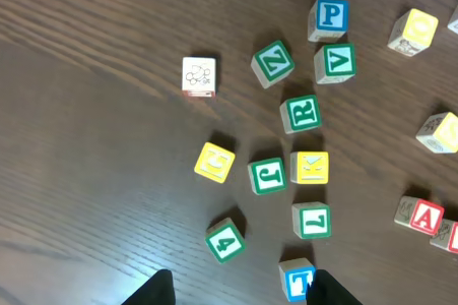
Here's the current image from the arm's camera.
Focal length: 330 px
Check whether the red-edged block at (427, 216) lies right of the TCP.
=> yes
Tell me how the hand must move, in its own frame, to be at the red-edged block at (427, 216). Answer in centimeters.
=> right: 18.5 / down: 10.8 / forward: 20.0
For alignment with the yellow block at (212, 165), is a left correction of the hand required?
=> yes
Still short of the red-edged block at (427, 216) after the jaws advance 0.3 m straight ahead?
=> no
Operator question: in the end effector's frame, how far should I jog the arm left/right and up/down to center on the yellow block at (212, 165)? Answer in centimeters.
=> left: 2.4 / down: 5.7
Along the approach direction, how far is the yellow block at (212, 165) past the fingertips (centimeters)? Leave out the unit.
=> 20.7
